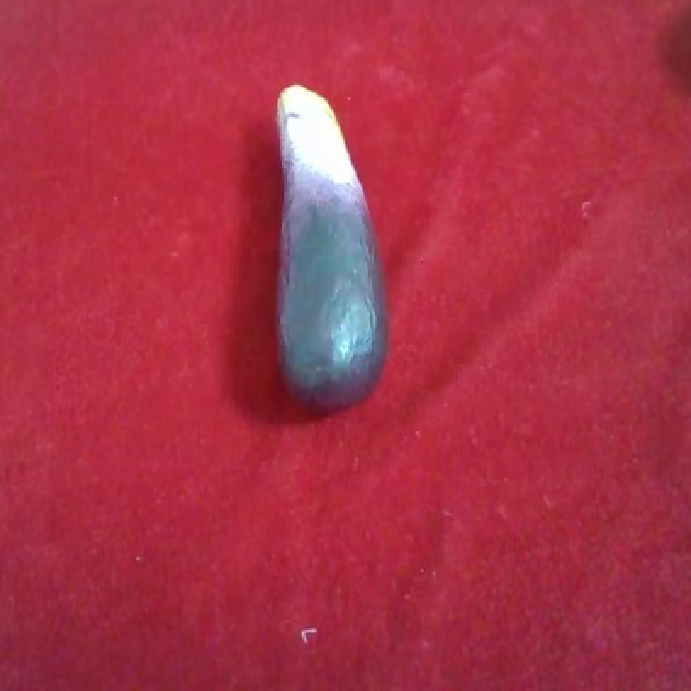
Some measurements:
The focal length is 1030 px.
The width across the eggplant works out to 37 millimeters.
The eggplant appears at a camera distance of 388 millimeters.
